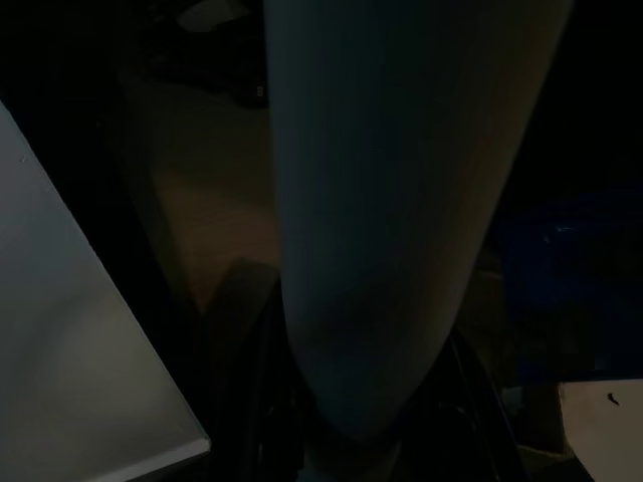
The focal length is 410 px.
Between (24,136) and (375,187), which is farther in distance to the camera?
(24,136)

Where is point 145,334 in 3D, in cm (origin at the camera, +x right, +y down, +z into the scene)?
(-14.7, 7.7, 33.5)

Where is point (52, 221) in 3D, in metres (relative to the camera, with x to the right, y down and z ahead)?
(-0.149, -0.011, 0.223)

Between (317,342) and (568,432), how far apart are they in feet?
2.86

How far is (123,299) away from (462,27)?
0.30 meters

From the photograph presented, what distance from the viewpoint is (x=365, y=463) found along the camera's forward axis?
0.07 meters

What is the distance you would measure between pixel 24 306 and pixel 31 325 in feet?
0.07

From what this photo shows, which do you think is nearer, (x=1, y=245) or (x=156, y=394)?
(x=1, y=245)

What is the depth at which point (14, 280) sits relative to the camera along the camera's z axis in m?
0.24

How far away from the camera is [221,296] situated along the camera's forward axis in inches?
32.62

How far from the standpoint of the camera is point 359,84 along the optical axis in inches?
1.87

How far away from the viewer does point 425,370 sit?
0.218 ft

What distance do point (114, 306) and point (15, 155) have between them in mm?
138

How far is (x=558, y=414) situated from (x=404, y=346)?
739 mm

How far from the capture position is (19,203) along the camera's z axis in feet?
0.68

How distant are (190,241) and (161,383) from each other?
0.53 metres

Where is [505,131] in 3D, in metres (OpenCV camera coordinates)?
(0.022, -0.014, 0.050)

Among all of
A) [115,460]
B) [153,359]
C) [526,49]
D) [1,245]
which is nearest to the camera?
[526,49]

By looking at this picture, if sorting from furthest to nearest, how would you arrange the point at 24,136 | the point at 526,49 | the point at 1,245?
the point at 1,245
the point at 24,136
the point at 526,49

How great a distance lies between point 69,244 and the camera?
0.784ft

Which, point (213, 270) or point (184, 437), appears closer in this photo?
point (184, 437)

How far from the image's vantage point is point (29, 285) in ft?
0.82

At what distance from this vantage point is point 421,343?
6.2cm
